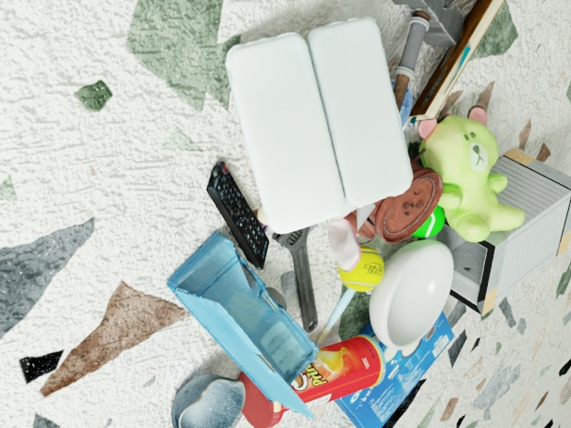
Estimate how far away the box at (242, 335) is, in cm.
100.6
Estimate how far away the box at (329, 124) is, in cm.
92.1
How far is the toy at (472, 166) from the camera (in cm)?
125.0
